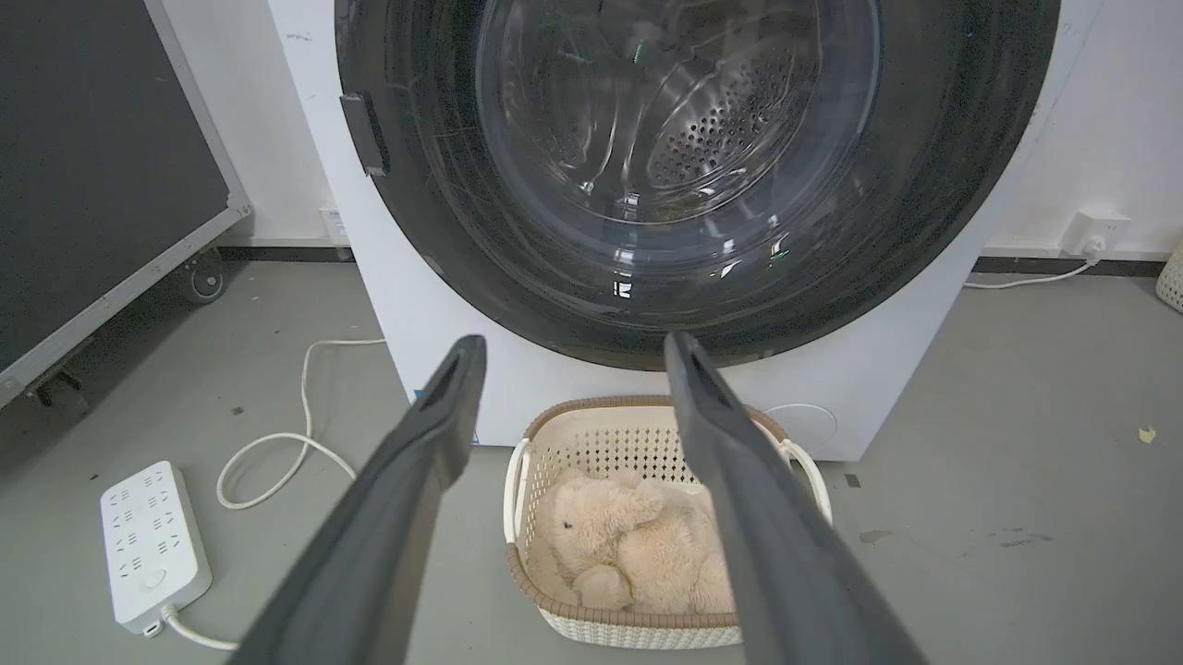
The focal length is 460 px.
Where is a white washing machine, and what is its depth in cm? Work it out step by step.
Location: (630, 169)
Opposite edges: (347, 230), (989, 230)
Span in the image = 989 - 347 = 642 px
Real span: about 59.3 cm
Distance from the camera = focal length * real span / span in the image = 460 * 59.3 / 642 = 42.5 cm
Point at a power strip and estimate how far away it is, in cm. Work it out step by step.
Location: (158, 566)
Opposite edges: (107, 563), (198, 536)
Span in the image = sqrt((198 - 107)^2 + (563 - 536)^2) = 95 px
Real span: about 11.4 cm
Distance from the camera = focal length * real span / span in the image = 460 * 11.4 / 95 = 55.2 cm
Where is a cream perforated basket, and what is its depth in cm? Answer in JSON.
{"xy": [614, 432], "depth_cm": 56.5}
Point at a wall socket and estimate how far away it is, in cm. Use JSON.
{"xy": [1086, 220], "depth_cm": 89.8}
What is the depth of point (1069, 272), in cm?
96.9
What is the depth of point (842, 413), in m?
0.549
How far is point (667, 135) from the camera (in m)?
0.410
